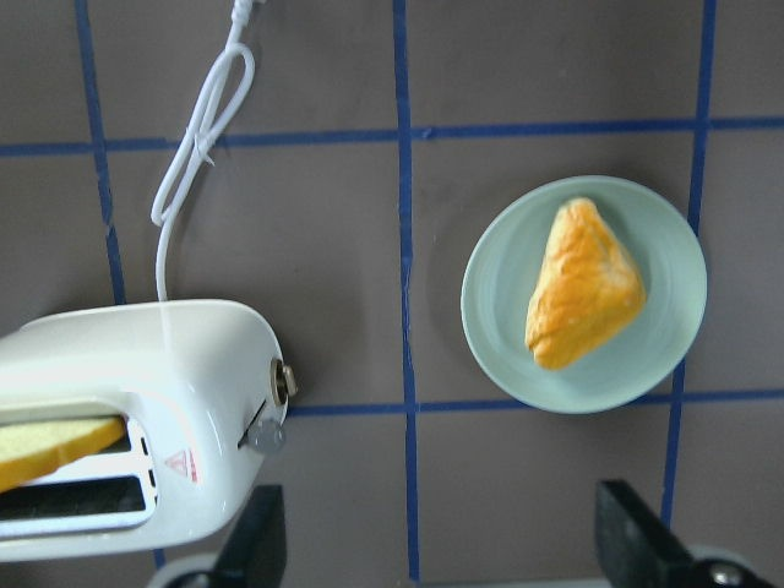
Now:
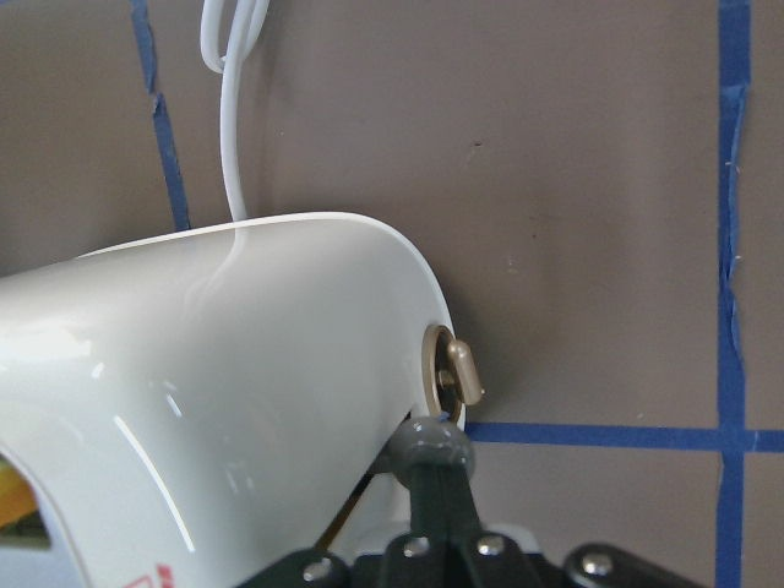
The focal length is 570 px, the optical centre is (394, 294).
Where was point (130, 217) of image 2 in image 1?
[82, 293]
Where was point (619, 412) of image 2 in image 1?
[362, 397]
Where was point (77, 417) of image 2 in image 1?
[162, 398]
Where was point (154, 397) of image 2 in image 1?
[190, 390]
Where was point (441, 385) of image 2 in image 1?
[278, 386]
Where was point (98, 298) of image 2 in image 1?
[150, 355]
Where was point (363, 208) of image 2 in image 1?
[234, 296]
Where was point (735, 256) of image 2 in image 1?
[408, 326]
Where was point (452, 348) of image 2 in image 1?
[284, 370]
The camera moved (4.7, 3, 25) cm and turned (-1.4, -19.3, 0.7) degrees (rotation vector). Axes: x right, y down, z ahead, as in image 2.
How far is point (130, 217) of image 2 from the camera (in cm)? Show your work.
Match in image 1: (82, 293)
Lens distortion: small
With the camera's turn undone = (82, 293) rotated by (1.4, 19.3, -0.7) degrees = (300, 282)
Parallax in x = 300 - 130 = 170 px
Pixels from centre = 300 - 394 = -94 px
Depth = (focal length · move right - pixels from centre · move ahead) / parallax = (570 · 4.7 - (-94) · 25) / 170 = (2679 - (-2350)) / 170 = 5029 / 170 = 29.6 cm
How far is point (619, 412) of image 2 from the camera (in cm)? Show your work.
Match in image 1: (362, 397)
Lens distortion: small
With the camera's turn undone = (362, 397) rotated by (1.4, 19.3, -0.7) degrees = (559, 385)
Parallax in x = 559 - 619 = -60 px
Pixels from centre = 559 - 394 = 165 px
Depth = (focal length · move right - pixels from centre · move ahead) / parallax = (570 · 4.7 - 165 · 25) / (-60) = (2679 - 4125) / (-60) = -1446 / (-60) = 24.1 cm
